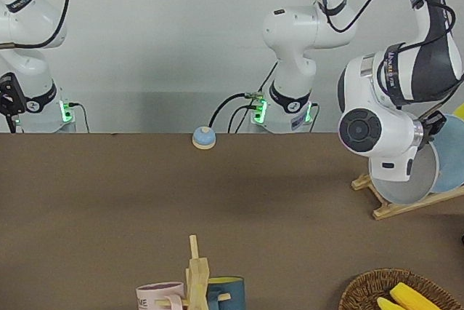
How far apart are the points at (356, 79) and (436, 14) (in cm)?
14.2
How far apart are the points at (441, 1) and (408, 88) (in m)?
0.143
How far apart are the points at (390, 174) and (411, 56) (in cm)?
23.1
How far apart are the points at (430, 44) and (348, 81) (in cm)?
12.7
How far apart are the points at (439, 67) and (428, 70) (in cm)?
1.5
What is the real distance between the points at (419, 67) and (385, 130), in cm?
10.3
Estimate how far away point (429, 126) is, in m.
0.871
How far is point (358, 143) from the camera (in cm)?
73.5
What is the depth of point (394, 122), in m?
0.728
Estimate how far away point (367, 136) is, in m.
0.720
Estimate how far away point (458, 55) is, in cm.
67.8
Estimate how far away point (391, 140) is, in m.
0.727
